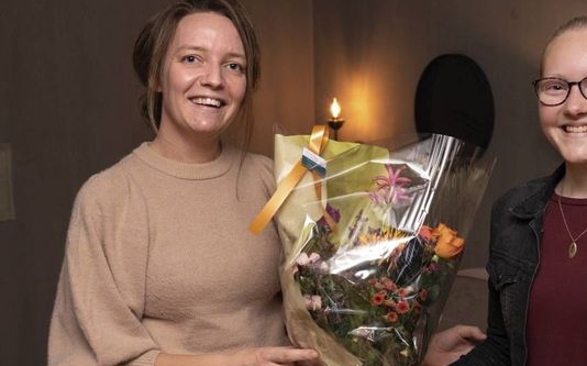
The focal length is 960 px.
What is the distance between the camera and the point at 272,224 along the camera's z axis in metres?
1.82

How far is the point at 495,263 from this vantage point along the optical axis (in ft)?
5.36

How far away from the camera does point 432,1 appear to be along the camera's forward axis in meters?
4.20

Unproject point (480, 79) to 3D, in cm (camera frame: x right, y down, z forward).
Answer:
(76, -42, 387)

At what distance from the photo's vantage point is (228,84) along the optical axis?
1.76 metres

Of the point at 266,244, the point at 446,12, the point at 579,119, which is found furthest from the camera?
the point at 446,12

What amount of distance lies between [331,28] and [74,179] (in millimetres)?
1517

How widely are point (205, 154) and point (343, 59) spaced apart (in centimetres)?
315

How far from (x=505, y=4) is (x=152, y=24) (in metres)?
2.27

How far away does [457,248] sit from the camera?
158 centimetres

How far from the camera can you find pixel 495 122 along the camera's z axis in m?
3.83

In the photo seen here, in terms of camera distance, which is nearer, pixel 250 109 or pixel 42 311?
pixel 250 109

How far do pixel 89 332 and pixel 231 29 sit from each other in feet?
1.96

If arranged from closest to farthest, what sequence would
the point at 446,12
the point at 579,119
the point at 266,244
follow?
the point at 579,119, the point at 266,244, the point at 446,12

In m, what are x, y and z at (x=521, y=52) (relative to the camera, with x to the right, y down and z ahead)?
(0.88, -0.51, 3.68)

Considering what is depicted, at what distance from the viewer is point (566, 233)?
153 cm

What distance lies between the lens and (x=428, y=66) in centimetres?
418

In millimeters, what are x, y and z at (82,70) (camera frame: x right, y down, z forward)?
(-970, -517, 4549)

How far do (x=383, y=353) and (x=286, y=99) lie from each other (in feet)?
12.1

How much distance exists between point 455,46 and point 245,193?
2.43 metres

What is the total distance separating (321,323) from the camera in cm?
154

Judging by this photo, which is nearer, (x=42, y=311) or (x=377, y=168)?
(x=377, y=168)
